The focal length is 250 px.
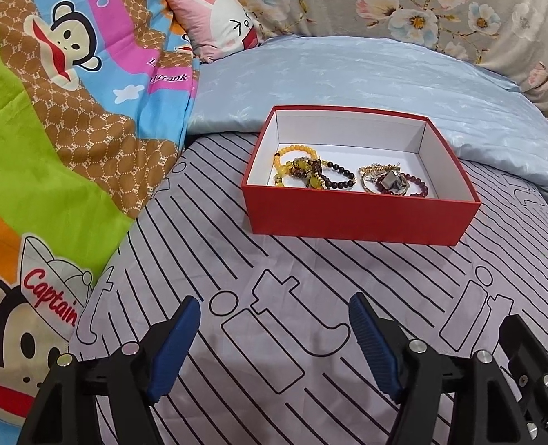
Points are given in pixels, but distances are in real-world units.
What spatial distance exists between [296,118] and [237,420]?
14.16 inches

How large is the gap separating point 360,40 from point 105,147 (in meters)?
0.991

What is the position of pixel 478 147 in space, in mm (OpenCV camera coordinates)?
(333, -125, 294)

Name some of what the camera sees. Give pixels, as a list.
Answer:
- tangled bracelets (313, 171)

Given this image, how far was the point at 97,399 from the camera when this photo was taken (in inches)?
5.63

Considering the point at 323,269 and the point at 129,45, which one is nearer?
the point at 323,269

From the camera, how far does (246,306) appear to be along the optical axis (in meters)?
0.207

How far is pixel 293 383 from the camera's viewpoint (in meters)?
0.161

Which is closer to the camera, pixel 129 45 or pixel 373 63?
pixel 129 45

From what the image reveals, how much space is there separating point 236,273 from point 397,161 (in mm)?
272

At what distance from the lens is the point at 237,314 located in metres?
0.202

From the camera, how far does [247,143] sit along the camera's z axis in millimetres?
380

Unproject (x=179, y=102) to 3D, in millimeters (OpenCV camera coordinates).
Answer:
(-177, -227, 410)

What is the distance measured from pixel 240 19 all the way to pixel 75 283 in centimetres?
96.9

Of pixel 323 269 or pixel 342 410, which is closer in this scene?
pixel 342 410

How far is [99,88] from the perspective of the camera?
321 millimetres

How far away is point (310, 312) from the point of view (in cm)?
19.9

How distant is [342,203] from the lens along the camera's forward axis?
20.7cm
